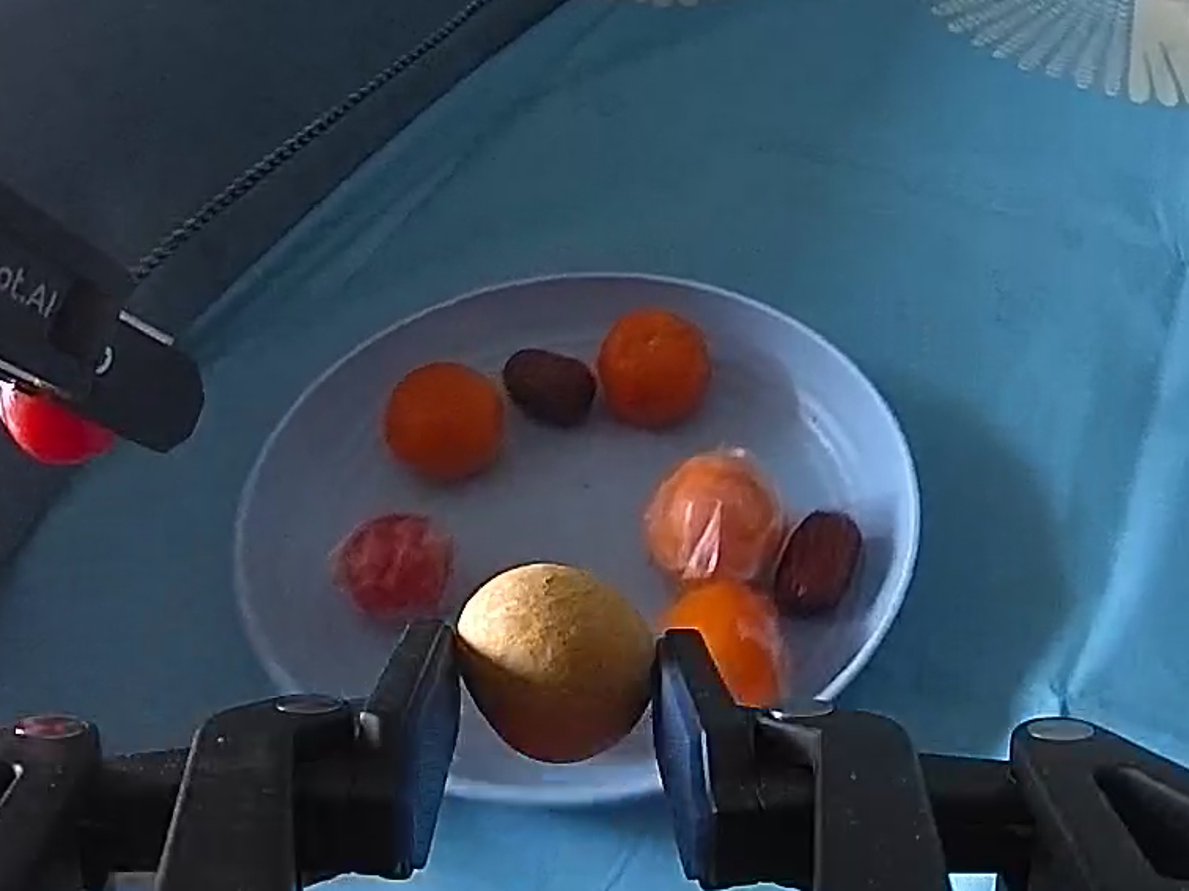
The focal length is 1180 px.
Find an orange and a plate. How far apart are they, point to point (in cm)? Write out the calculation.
Orange: at (441, 414), depth ≈ 36.9 cm
Plate: at (790, 399), depth ≈ 37.2 cm
Gap across the image ≈ 11.1 cm
Depth gap = 37.2 − 36.9 = 0.3 cm
Distance = √(gap across the image² + depth gap²) = √(11.1² + 0.3²) = 11.1 cm
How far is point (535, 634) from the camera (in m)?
0.128
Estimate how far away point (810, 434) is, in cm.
36.3
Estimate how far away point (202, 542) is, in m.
0.366
